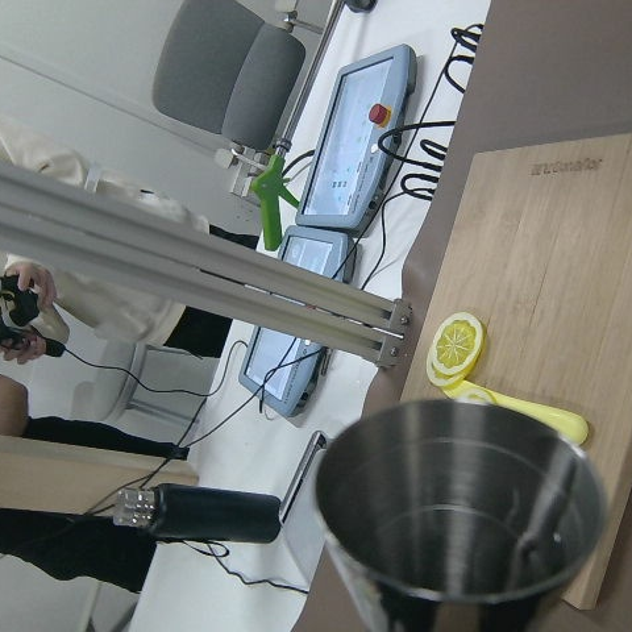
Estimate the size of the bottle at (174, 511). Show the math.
Physical span ≈ 22.3 cm
Opposite edges: (115, 509), (278, 515)
Span in the image = √((278 − 115)² + (515 − 509)²) = 163 px
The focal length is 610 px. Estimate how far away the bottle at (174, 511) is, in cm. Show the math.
Depth = focal length × physical span ÷ span in the image = 610 × 22.3 ÷ 163 = 83.5 cm
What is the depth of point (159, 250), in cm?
48.2
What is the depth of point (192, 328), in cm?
149.7
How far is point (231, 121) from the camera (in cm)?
209.8
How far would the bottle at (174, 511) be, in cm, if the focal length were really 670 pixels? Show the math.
Depth = focal length × physical span ÷ span in the image = 670 × 22.3 ÷ 163 = 91.7 cm
